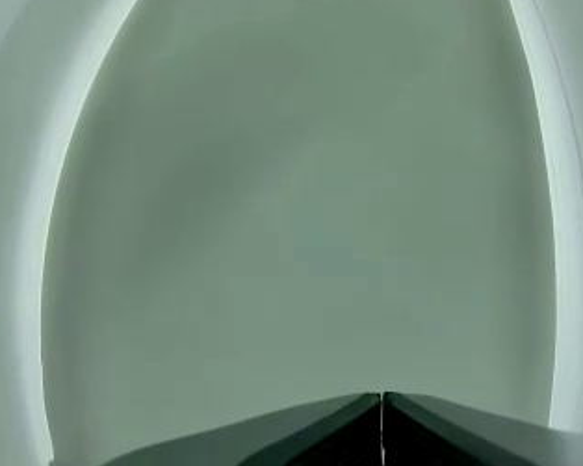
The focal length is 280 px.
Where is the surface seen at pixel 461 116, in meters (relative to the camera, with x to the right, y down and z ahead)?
(0.248, -0.190, 0.364)

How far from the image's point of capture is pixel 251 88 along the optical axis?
41.0 centimetres

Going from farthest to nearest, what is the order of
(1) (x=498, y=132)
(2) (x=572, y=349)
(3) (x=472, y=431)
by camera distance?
(1) (x=498, y=132) > (2) (x=572, y=349) > (3) (x=472, y=431)

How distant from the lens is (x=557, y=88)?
30.9cm

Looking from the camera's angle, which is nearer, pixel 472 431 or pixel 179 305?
pixel 472 431

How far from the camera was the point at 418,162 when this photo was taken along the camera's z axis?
0.359 meters

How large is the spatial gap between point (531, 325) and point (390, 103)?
40.0 cm

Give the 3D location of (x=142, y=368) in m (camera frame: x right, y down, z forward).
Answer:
(-0.213, 0.175, 0.361)

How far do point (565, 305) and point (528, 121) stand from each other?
1.042 feet

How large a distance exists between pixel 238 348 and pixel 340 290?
0.490 ft

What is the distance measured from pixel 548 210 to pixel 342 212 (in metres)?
0.331

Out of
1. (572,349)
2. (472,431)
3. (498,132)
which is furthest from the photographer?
(498,132)

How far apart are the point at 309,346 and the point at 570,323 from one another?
1.265 feet

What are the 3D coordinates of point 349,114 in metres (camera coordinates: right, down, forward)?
(0.076, -0.171, 0.384)

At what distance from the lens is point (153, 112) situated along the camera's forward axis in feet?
1.390

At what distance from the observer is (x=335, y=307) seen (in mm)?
341

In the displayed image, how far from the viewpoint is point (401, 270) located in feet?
1.106

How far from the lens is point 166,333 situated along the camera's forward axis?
1.195 feet

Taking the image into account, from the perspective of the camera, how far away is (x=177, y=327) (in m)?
0.364

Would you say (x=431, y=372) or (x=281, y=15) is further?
(x=281, y=15)

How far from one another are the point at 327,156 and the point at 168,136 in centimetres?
23.4

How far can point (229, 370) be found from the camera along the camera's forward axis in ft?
1.138
